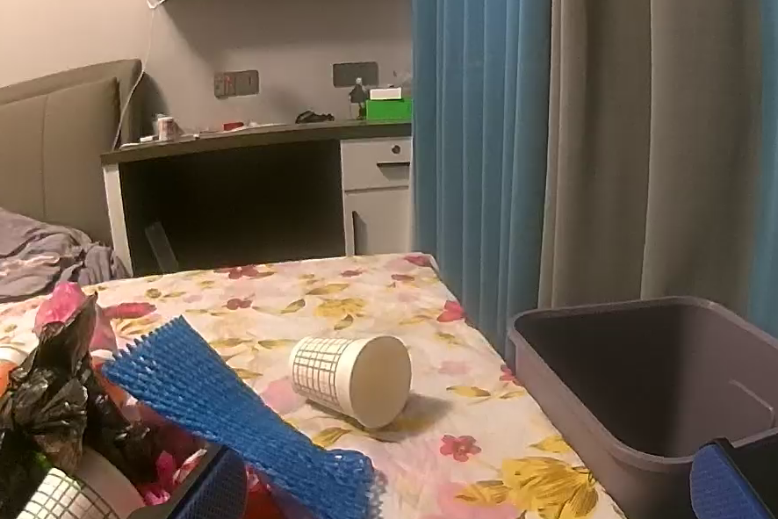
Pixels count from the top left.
Input: To centre the grey plastic bin at 635,382, which direction would be productive to pan, right or left?
1. right
2. left
Output: 1
Input: Is the claim 'the grey plastic bin at 635,382 is not on the right side of the photo' correct?
1. no
2. yes
Output: 1
